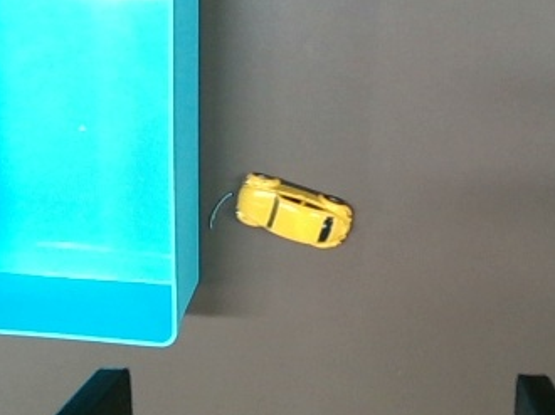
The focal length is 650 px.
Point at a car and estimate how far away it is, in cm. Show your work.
Position in the image: (295, 210)
Opposite edges: (237, 193), (350, 232)
Apparent size = sqrt((350 - 237)**2 + (232 - 193)**2) = 120 px
True size ~ 10.9 cm
Distance from the camera = focal length * true size / apparent size = 650 * 10.9 / 120 = 59.0 cm
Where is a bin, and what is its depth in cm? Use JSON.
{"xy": [24, 125], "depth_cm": 61.1}
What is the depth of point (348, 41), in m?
0.58
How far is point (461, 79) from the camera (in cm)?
58.7
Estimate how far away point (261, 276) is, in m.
0.64
